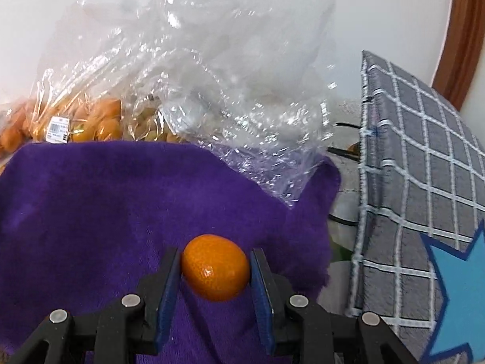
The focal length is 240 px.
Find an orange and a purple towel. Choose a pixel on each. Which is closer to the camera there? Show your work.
Orange: pixel (215, 265), depth ~ 10.7 cm
Purple towel: pixel (83, 219), depth ~ 20.6 cm
Comparison: 10.7 < 20.6
Closer: orange
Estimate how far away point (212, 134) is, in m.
0.209
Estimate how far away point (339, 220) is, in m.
0.198
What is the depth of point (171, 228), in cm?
19.7
